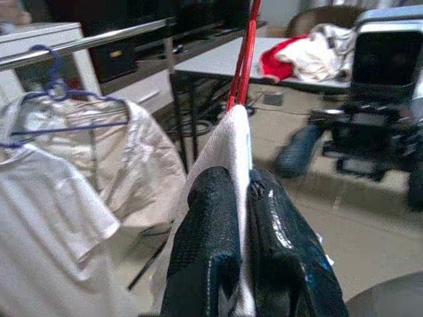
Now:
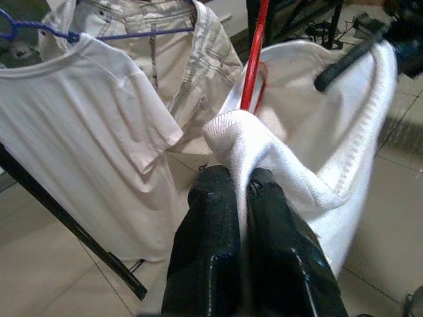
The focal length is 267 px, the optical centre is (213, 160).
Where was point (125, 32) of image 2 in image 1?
[65, 126]
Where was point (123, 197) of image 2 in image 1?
[59, 286]
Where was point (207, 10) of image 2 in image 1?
[139, 109]
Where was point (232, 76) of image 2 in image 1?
[165, 157]
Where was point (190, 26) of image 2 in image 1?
[125, 121]
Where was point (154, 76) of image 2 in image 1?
[94, 160]
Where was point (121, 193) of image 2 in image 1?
[58, 282]
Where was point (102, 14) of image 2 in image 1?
[44, 111]
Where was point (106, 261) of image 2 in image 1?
out of view
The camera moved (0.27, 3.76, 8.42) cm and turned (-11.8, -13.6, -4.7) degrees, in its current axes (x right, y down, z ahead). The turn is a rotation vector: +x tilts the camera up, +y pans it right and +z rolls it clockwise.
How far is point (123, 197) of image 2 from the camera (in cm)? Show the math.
Match in image 1: (59, 286)
Lens distortion: small
Without the rotation = (59, 286) rotated by (11.8, 13.6, 4.7) degrees = (135, 207)
Parallax in x = 135 - 123 = 12 px
Pixels from centre = 135 - 213 = -78 px
Depth = (focal length * move right - pixels from centre * move ahead) / parallax = (267 * 0.27 - (-78) * 8.42) / 12 = (72.09 - (-656.76)) / 12 = 728.85 / 12 = 60.7 cm
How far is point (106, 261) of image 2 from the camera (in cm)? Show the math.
Match in image 1: out of view, so can't triangulate
Depth: about 72.3 cm
